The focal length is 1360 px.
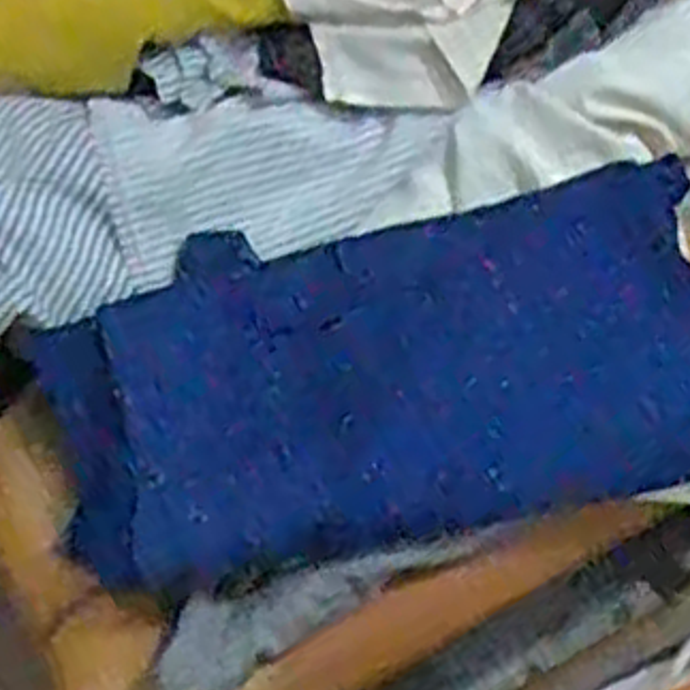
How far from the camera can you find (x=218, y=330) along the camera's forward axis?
2.225 ft

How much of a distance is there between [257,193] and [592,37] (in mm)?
213

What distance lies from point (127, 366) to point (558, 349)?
214 millimetres

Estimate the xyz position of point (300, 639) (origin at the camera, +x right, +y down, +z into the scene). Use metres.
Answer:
(-0.020, 0.131, 0.608)

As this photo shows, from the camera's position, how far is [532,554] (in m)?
0.63

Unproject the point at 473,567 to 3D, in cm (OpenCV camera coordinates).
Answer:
(5.9, 10.3, 62.4)

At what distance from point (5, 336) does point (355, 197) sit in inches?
7.65

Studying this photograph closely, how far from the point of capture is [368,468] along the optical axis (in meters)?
0.63

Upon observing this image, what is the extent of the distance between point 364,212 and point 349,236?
1.7cm

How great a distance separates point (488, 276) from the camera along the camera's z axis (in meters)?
0.69

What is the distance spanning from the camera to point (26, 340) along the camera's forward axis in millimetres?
697

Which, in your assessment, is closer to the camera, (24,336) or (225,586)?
(225,586)

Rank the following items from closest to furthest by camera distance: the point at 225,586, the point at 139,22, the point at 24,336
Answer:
1. the point at 225,586
2. the point at 24,336
3. the point at 139,22

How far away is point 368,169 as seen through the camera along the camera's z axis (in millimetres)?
743

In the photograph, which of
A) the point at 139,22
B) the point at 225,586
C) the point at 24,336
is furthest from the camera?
the point at 139,22

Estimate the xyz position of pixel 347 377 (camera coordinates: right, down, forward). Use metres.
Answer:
(0.001, 0.015, 0.658)

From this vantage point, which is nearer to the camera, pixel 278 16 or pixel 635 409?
pixel 635 409

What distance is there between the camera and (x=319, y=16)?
74.4cm

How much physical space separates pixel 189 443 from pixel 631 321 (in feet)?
0.72

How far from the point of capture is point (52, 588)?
642 mm

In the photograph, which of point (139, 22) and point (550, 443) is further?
point (139, 22)

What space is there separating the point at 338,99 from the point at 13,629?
0.32 m

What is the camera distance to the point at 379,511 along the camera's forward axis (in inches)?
24.42
